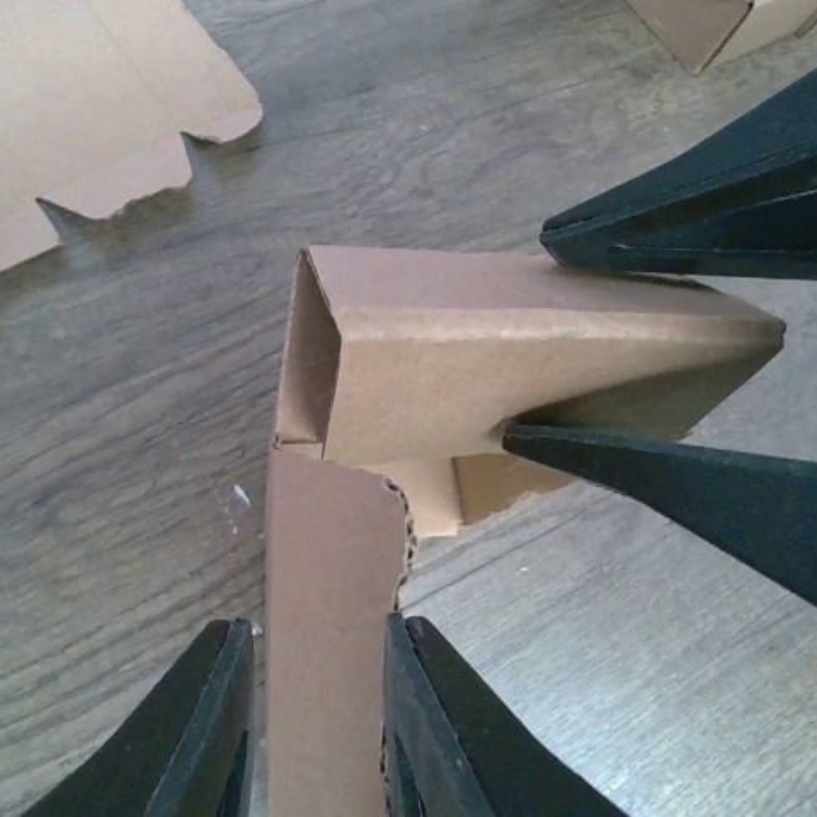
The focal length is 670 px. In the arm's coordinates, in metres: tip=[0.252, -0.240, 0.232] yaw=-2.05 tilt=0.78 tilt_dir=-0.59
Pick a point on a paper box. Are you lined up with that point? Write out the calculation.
Paper box: pixel (417, 349)
Spot straight below the gripper: (267, 652)
Offset right in the image: about 0.019 m
Offset up in the image: about 0.053 m
Image right, in the arm's axes = (cos(yaw), sin(yaw)) = (cos(-2.05), sin(-2.05)) = (-0.461, -0.887)
Image up, in the arm's axes = (-sin(yaw), cos(yaw)) = (0.887, -0.461)
Move = offset right * image right + offset up * image up = 0.019 * (-0.461, -0.887) + 0.053 * (0.887, -0.461) = (0.038, -0.041) m
Target = tip + move = (0.252, -0.240) + (0.038, -0.041) = (0.290, -0.281) m
Length of the move = sqrt(0.038^2 + (-0.041)^2) = 0.056 m
Lined up (within 0.02 m)? 0.056 >= 0.02, so no
